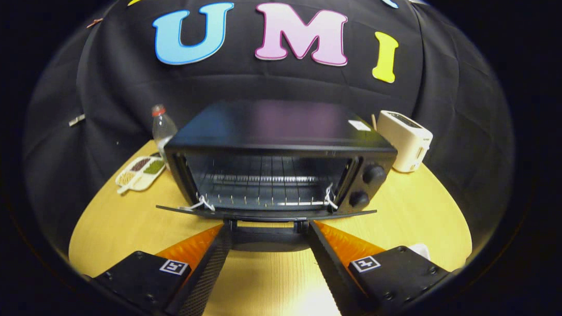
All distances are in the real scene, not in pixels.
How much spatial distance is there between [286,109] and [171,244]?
1.232 ft

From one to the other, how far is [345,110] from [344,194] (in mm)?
203

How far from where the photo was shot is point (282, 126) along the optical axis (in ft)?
0.80

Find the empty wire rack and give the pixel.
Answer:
[267, 182]

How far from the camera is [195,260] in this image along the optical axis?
0.07 metres

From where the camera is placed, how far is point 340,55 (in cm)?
51.7

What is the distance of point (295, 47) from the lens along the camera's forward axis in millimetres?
482

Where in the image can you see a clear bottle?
[163, 128]

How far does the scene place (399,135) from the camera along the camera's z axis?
1.464 ft

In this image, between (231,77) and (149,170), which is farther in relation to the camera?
(231,77)

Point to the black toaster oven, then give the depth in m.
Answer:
(277,133), 0.223 m

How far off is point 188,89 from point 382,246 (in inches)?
30.59

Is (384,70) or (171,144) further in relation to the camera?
(384,70)

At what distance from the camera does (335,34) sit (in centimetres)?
45.7

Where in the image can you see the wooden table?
(105, 226)

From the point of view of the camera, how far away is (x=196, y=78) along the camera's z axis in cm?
48.9

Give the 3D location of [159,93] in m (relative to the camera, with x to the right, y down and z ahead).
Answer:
(-0.464, -0.284, 0.481)

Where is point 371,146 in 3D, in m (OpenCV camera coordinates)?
(0.127, -0.019, 0.215)

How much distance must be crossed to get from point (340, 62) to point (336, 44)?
0.09m

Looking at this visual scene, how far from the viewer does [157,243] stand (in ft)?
0.73

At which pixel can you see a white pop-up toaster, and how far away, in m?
(403,141), 0.426 m

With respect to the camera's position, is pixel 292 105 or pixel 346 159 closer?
pixel 346 159
